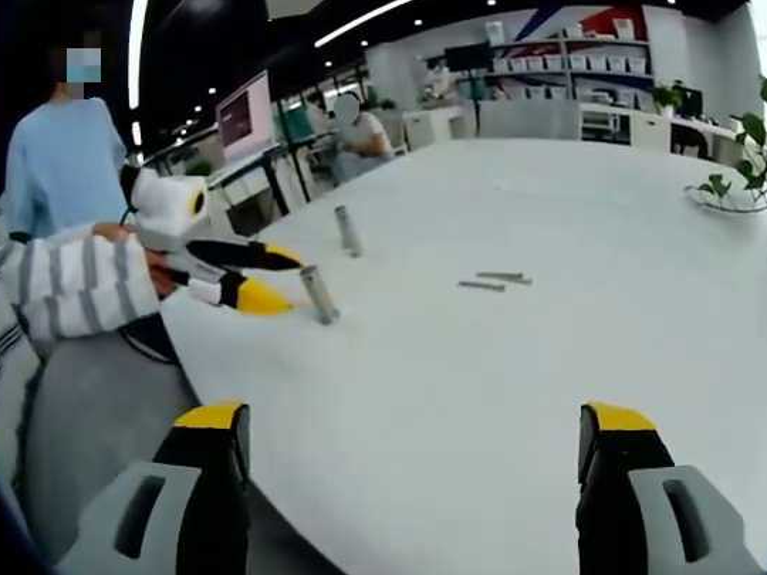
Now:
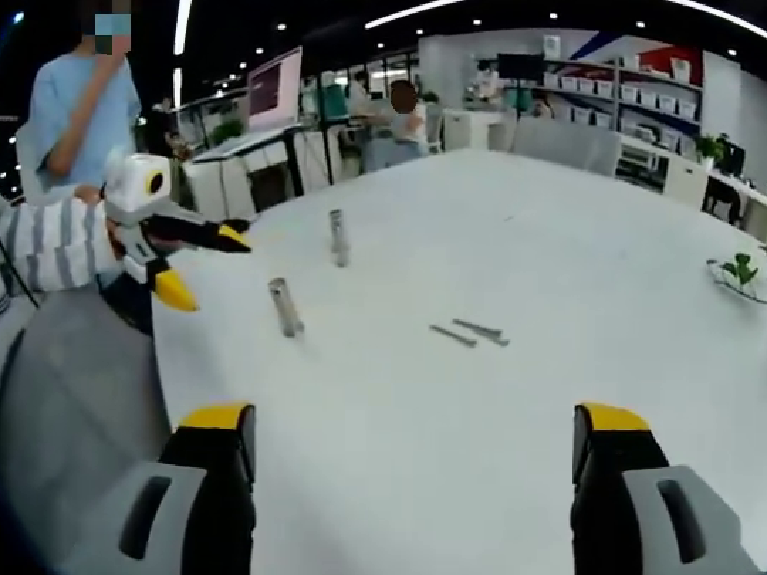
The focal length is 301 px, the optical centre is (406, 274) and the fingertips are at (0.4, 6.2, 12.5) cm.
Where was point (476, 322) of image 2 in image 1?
[498, 271]
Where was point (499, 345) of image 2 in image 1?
[524, 285]
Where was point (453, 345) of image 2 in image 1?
[484, 294]
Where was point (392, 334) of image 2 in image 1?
[426, 297]
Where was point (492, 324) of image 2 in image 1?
[512, 271]
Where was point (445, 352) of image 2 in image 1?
[478, 302]
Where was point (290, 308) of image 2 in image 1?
[324, 296]
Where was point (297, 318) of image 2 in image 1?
[331, 306]
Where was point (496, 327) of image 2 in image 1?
[516, 271]
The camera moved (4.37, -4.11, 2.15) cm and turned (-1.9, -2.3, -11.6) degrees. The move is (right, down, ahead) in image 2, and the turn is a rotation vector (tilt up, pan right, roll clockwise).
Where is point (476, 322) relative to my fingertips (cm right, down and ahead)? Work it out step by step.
Match in image 1: (498, 271)
Lens distortion: small
Corrected for the turn = (498, 271) rotated by (1.9, 2.3, 11.6) degrees = (511, 281)
Shift in y = 281 - 322 = -41 px
Pixels from centre = 281 - 274 = 7 px
Depth = (focal length * move down - pixels from centre * move ahead) / shift = (301 * (-4.11) - 7 * 2.15) / (-41) = (-1237.11 - 15.05) / (-41) = -1252.16 / (-41) = 30.5 cm
Right of the camera ~ 7.3 cm
Down from the camera ~ 5.0 cm
From the fingertips = (right, down, depth) - fingertips = (7.3, 5.0, 30.5) - (0.4, 6.2, 12.5) = (6.9, -1.2, 18.0) cm
If I closed now, would that point be between the fingertips? no
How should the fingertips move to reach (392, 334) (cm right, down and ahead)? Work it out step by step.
Match in image 1: (426, 297)
Lens distortion: small
Corrected for the turn = (426, 297) rotated by (1.9, 2.3, 11.6) degrees = (434, 292)
Shift in x = 434 - 392 = 42 px
Pixels from centre = 434 - 406 = 28 px
Depth = (focal length * move right - pixels from centre * move ahead) / shift = (301 * 4.37 - 28 * 2.15) / 42 = (1315.37 - 60.2) / 42 = 1255.17 / 42 = 29.9 cm
Right of the camera = (x - centre x) * depth / focal length = (392 - 406) * 29.9 / 301 = -1.4 cm
Down from the camera = (y - centre y) * depth / focal length = (334 - 274) * 29.9 / 301 = 6.0 cm
From the fingertips = (right, down, depth) - fingertips = (-1.4, 6.0, 29.9) - (0.4, 6.2, 12.5) = (-1.8, -0.2, 17.4) cm
If I closed now, would that point be between the fingertips? no
